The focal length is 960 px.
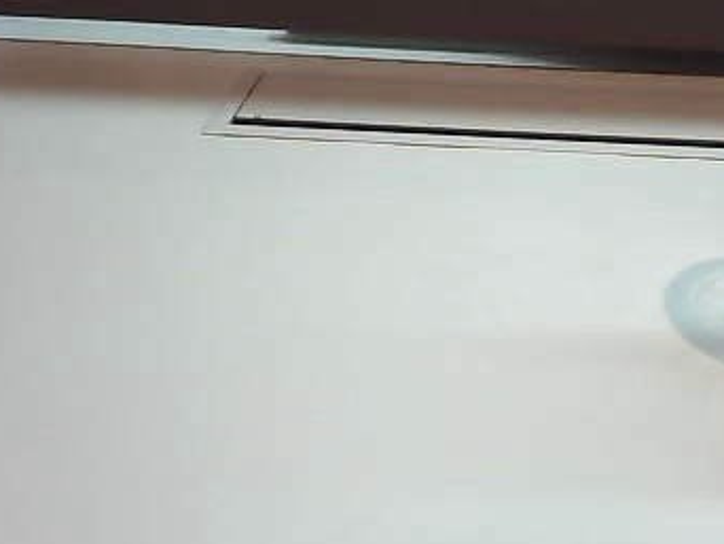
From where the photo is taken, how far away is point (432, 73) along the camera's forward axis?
720 millimetres

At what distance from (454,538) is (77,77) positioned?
20.15 inches

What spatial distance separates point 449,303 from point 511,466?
0.11 m

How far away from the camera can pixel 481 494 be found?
336 millimetres

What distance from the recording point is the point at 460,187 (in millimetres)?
551

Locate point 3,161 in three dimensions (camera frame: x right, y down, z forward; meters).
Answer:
(-0.205, -0.064, 0.592)

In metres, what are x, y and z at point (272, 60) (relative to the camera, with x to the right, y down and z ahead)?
(-0.068, -0.162, 0.748)

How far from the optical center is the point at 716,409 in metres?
0.37

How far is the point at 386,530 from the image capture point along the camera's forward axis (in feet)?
1.06

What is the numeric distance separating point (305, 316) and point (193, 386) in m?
0.06

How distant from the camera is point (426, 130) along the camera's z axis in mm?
626

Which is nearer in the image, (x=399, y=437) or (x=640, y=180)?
(x=399, y=437)

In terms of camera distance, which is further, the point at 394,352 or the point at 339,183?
the point at 339,183

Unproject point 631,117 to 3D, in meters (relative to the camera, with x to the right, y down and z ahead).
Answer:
(0.184, -0.106, 0.639)

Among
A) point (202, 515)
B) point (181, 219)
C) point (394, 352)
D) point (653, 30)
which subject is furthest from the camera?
point (653, 30)

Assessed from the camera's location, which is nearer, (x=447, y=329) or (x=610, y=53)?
(x=447, y=329)

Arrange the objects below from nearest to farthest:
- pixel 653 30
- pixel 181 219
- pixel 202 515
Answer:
pixel 202 515 < pixel 181 219 < pixel 653 30

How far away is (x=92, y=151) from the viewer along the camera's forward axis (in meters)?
0.60

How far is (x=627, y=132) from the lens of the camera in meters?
0.62

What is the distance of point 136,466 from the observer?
359mm

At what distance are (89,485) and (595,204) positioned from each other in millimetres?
306

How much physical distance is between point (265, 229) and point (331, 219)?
3.5cm

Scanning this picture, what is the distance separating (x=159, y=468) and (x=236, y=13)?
451 mm
